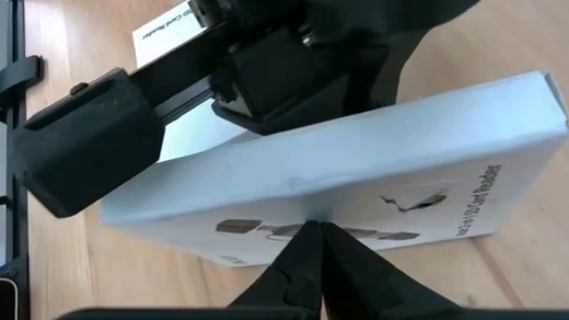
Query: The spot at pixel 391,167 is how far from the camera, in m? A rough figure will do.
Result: It's roughly 0.08 m from the lens.
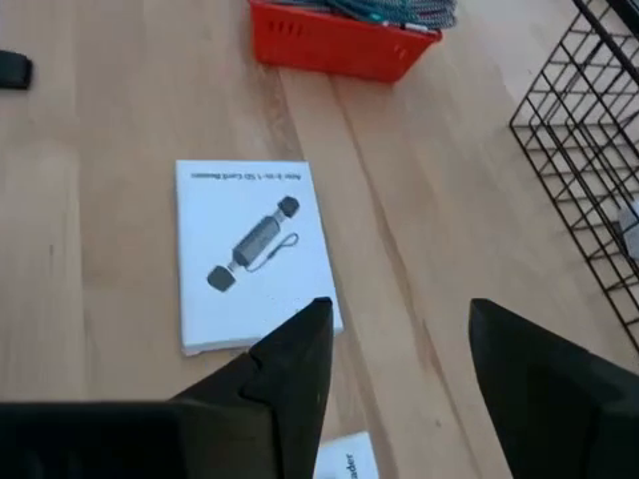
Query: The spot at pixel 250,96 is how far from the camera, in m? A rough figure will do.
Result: It's roughly 0.33 m from the lens.
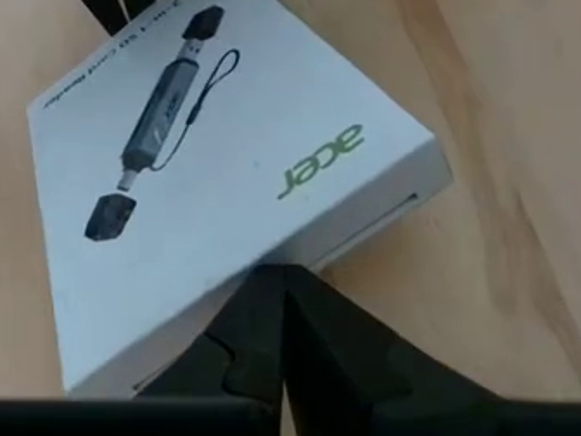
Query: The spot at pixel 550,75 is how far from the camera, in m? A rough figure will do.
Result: It's roughly 0.15 m from the lens.
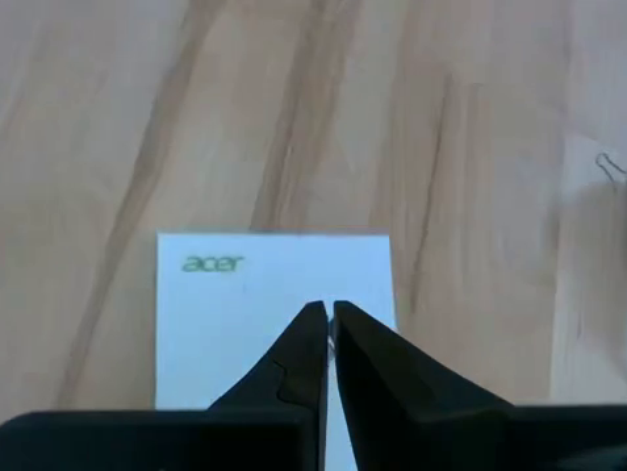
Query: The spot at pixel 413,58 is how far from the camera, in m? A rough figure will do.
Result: It's roughly 0.20 m from the lens.
